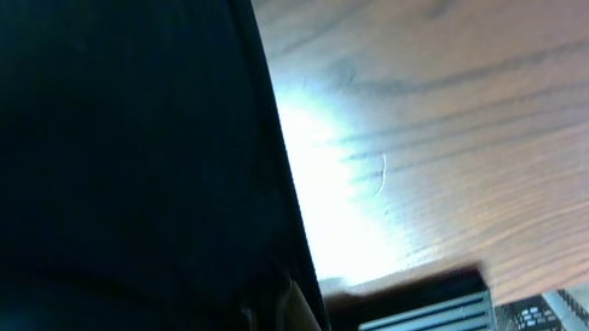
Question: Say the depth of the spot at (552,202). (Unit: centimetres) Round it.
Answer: 28

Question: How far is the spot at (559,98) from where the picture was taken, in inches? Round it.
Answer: 9

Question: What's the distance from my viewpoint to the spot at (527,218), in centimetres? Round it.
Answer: 29

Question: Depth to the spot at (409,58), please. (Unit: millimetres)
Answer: 208

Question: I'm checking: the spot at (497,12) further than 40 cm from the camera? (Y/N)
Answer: N

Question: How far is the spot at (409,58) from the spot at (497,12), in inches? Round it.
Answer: 2

